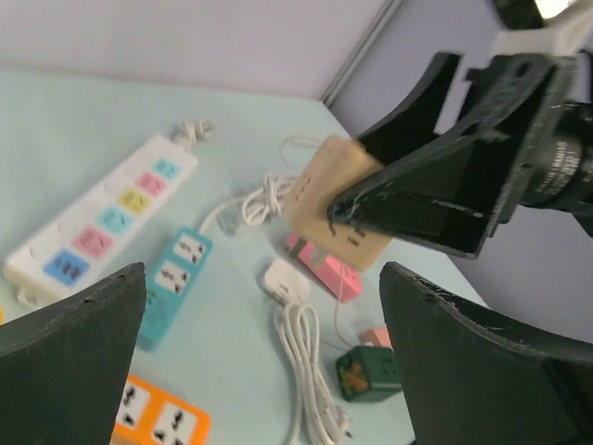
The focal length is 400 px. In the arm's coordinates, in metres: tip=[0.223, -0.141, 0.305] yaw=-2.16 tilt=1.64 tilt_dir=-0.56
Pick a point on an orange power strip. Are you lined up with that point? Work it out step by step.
Orange power strip: pixel (157, 421)
Spot straight below the gripper: below the picture
Gap right in the picture ≈ 0.025 m
Gap up in the picture ≈ 0.030 m
Picture right, in the arm's axes = (cos(yaw), sin(yaw)) = (cos(-2.16), sin(-2.16)) = (-0.556, -0.831)
Picture up, in the arm's axes = (-sin(yaw), cos(yaw)) = (0.831, -0.556)
Move = gap right × picture right + gap up × picture up = 0.025 × (-0.556, -0.831) + 0.030 × (0.831, -0.556) = (0.011, -0.037) m
Target = tip + move = (0.223, -0.141) + (0.011, -0.037) = (0.234, -0.178) m
Length of the move = √(0.011² + (-0.037)²) = 0.039 m
Lined up (within 0.02 m)? 0.039 ≥ 0.02, so no
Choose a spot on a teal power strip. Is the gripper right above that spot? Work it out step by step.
Teal power strip: pixel (171, 277)
Spot straight below the gripper: below the picture
Gap right in the picture ≈ 0.011 m
Gap up in the picture ≈ 0.183 m
Picture right, in the arm's axes = (cos(yaw), sin(yaw)) = (cos(-2.16), sin(-2.16)) = (-0.556, -0.831)
Picture up, in the arm's axes = (-sin(yaw), cos(yaw)) = (0.831, -0.556)
Move = gap right × picture right + gap up × picture up = 0.011 × (-0.556, -0.831) + 0.183 × (0.831, -0.556) = (0.146, -0.111) m
Target = tip + move = (0.223, -0.141) + (0.146, -0.111) = (0.369, -0.252) m
Length of the move = √(0.146² + (-0.111)²) = 0.183 m
Lined up (within 0.02 m)? 0.183 ≥ 0.02, so no
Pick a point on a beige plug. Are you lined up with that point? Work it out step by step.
Beige plug: pixel (343, 164)
Spot straight below the gripper: below the picture
Gap right in the picture ≈ 0.044 m
Gap up in the picture ≈ 0.082 m
Picture right, in the arm's axes = (cos(yaw), sin(yaw)) = (cos(-2.16), sin(-2.16)) = (-0.556, -0.831)
Picture up, in the arm's axes = (-sin(yaw), cos(yaw)) = (0.831, -0.556)
Move = gap right × picture right + gap up × picture up = 0.044 × (-0.556, -0.831) + 0.082 × (0.831, -0.556) = (0.044, -0.082) m
Target = tip + move = (0.223, -0.141) + (0.044, -0.082) = (0.267, -0.223) m
Length of the move = √(0.044² + (-0.082)²) = 0.093 m
Lined up (within 0.02 m)? 0.093 ≥ 0.02, so no
